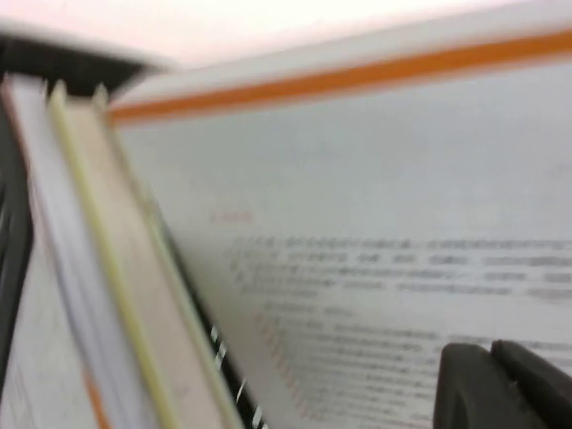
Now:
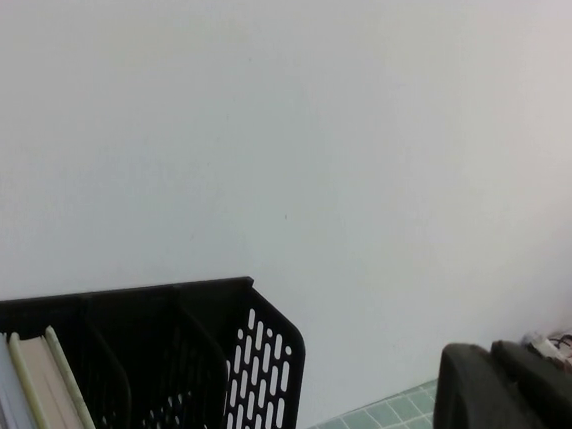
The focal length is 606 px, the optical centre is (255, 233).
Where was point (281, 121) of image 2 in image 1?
out of view
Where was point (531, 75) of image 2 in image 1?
out of view
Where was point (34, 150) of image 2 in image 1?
out of view
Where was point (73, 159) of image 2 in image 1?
out of view
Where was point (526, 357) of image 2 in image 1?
on the gripper
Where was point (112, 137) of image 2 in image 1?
out of view
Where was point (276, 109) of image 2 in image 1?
out of view
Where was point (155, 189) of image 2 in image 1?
out of view
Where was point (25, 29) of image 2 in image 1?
out of view
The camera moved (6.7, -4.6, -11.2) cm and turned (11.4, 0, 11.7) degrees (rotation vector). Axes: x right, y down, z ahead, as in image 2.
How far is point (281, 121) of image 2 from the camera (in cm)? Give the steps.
Same point in image 1: out of view, so can't triangulate
Estimated depth ≈ 55.8 cm
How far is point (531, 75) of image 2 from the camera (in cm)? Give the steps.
Same point in image 1: out of view, so can't triangulate
Estimated depth ≈ 73.3 cm
